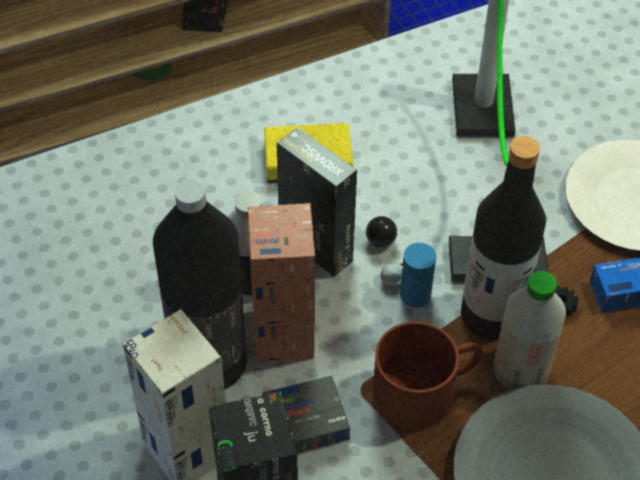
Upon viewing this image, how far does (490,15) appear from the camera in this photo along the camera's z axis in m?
1.620

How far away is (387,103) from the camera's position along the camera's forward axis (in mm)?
1773

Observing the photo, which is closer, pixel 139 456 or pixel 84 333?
pixel 139 456

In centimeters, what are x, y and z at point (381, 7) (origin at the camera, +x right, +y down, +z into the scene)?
(13.2, -49.7, 278.6)

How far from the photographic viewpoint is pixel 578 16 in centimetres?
188.0

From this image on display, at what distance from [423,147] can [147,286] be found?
1.361 ft

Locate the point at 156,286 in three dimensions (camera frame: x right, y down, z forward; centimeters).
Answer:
(-19.9, 5.7, 158.5)

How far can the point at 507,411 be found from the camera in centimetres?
146.4

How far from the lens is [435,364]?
4.931ft

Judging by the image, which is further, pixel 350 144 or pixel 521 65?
pixel 521 65

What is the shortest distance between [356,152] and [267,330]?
0.348m

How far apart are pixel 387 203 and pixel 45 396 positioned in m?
0.492

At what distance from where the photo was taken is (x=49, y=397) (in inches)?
58.63

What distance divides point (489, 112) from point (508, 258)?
382 millimetres

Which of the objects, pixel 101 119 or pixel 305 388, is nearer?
pixel 305 388

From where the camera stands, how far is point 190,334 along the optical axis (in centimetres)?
129.4

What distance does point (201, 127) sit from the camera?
68.65 inches

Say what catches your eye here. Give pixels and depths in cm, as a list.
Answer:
- bulb (391,273): 157.0 cm
- bottle (203,274): 131.1 cm
